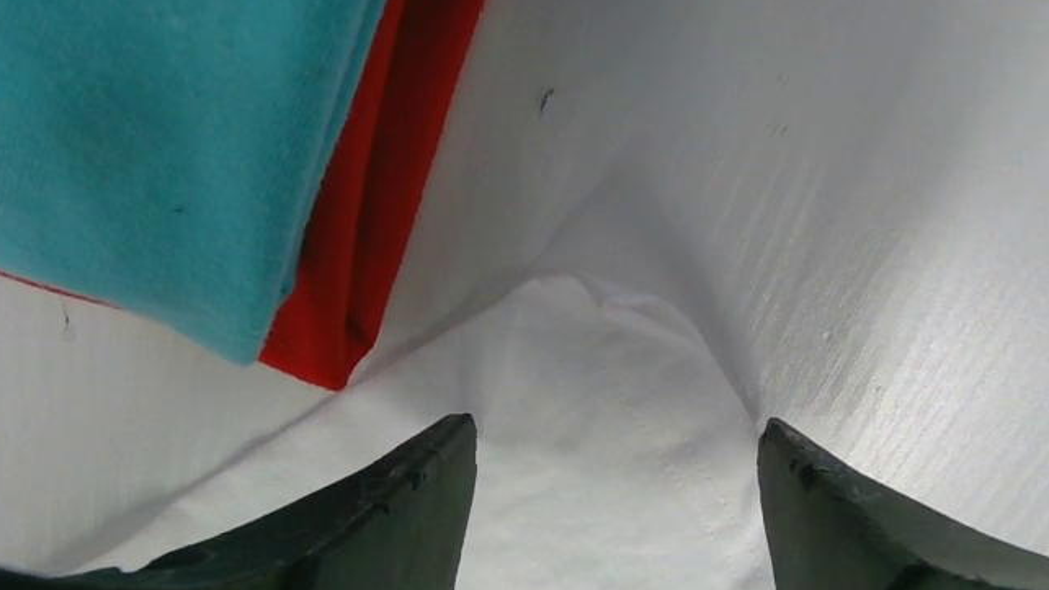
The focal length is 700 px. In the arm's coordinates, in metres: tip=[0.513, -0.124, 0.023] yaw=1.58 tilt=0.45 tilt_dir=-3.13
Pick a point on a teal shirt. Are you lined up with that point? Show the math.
Teal shirt: at (123, 105)
Spot straight below the gripper: (613, 411)
Error right in the image ~ -0.059 m
Error up in the image ~ 0.070 m
Image right, in the arm's axes = (cos(yaw), sin(yaw)) = (cos(1.58), sin(1.58)) = (-0.009, 1.000)
Image up, in the arm's axes = (-sin(yaw), cos(yaw)) = (-1.000, -0.009)
Move = error right * image right + error up * image up = -0.059 * (-0.009, 1.000) + 0.070 * (-1.000, -0.009) = (-0.069, -0.060) m
New position = tip + move = (0.513, -0.124) + (-0.069, -0.060) = (0.444, -0.184) m
Distance to move = sqrt((-0.069)**2 + (-0.060)**2) = 0.091 m
Lined up (within 0.02 m)? 0.091 >= 0.02, so no
